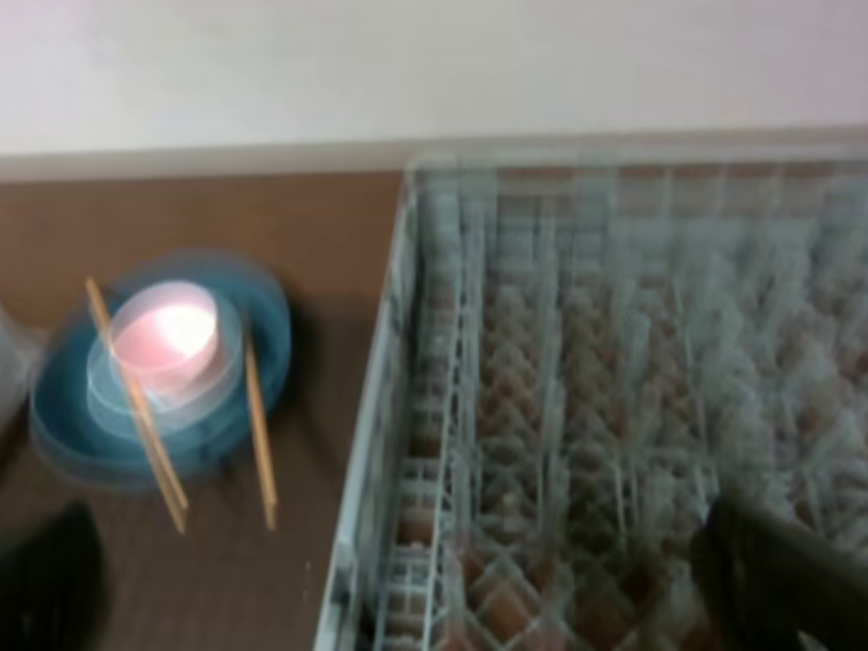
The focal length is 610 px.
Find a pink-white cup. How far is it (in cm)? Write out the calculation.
Position in the image: (164, 324)
Edges: (130, 372), (210, 292)
Apparent size = sqrt((210 - 130)^2 + (372 - 292)^2) = 113 px
True size: about 7.6 cm
Distance from the camera = focal length * true size / apparent size = 610 * 7.6 / 113 = 41.0 cm
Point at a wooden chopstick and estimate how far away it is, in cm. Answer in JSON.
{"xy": [157, 456], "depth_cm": 41.1}
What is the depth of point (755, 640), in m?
0.078
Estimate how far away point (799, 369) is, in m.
0.422
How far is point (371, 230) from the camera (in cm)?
59.9
